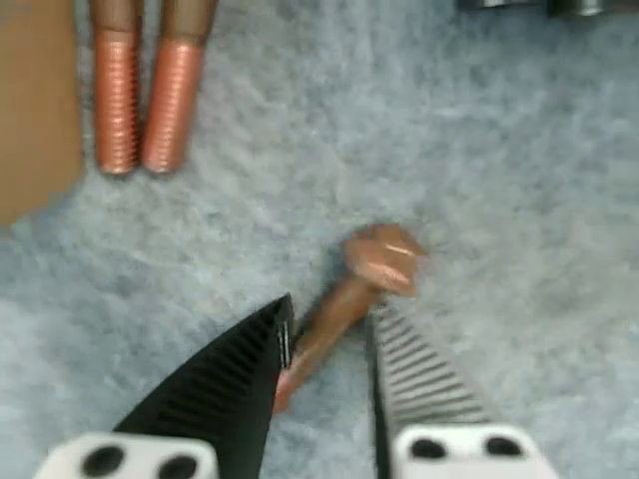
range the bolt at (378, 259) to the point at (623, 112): 6.4 cm
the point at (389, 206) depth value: 11.0 cm
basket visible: NO
